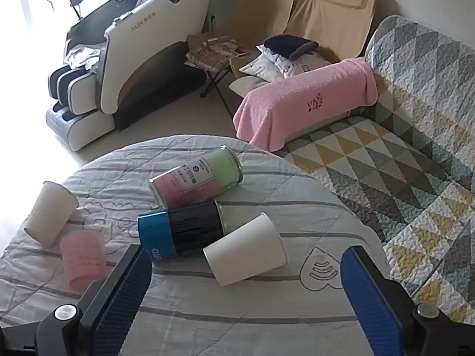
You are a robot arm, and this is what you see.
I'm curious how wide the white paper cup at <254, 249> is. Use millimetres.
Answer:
58 millimetres
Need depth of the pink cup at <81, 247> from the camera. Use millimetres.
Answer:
349 millimetres
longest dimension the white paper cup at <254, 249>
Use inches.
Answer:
3.4 inches
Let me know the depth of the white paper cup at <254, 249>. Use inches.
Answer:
13.6 inches
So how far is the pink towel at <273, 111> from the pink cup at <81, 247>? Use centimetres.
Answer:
76.4 centimetres
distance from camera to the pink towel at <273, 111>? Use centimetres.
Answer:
98.7 centimetres
